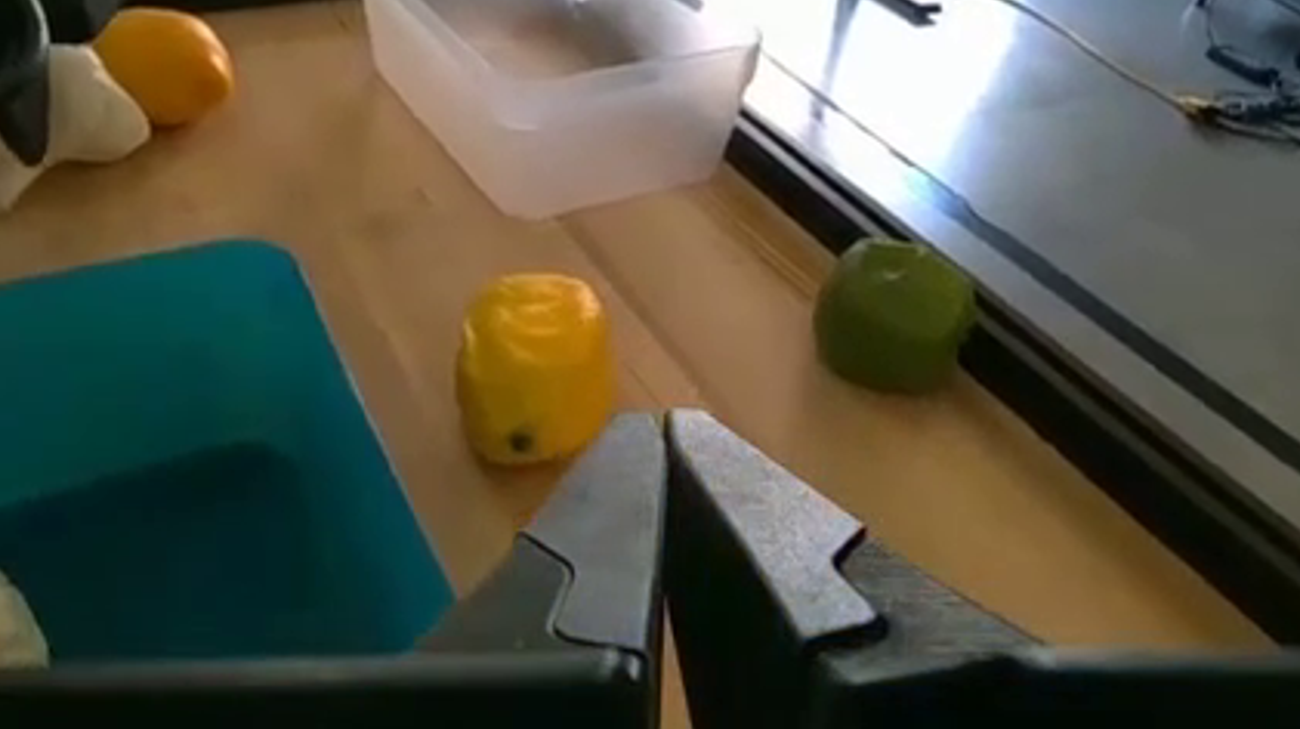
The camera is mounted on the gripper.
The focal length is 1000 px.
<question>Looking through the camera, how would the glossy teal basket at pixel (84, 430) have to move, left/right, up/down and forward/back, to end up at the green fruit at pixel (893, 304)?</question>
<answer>0.239 meters to the right, 0.033 meters up, 0.055 meters forward</answer>
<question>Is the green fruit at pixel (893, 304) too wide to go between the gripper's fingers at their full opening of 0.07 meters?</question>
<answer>no</answer>
